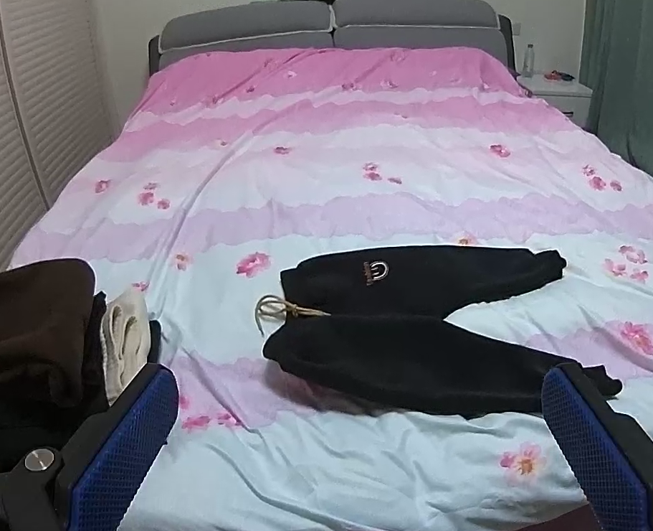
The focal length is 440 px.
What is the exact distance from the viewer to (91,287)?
58.2 centimetres

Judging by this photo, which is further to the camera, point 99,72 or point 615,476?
point 99,72

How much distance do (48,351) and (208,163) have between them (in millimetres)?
796

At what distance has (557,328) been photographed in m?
0.647

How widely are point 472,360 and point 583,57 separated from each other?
2.559 metres

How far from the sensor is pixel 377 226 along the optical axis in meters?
0.878

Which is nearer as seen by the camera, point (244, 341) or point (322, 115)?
point (244, 341)

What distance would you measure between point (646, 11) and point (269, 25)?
190.0cm

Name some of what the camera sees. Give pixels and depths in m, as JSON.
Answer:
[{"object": "tan drawstring", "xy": [279, 311], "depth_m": 0.700}, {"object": "bed", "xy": [365, 156], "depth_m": 1.092}, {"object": "white nightstand", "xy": [559, 92], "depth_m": 2.164}]

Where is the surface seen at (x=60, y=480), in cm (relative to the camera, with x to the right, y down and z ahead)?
(-5.7, 4.6, 7.3)

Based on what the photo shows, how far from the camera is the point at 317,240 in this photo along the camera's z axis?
33.81 inches

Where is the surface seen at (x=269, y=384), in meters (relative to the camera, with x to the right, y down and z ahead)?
(-0.085, 0.174, 0.631)

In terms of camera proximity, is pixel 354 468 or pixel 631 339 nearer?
pixel 354 468

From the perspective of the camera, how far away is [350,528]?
18.01 inches

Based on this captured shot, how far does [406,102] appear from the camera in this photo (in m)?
1.412

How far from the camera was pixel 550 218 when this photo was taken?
2.844 feet

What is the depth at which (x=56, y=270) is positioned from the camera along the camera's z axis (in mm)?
554

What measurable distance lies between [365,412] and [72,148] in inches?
83.26
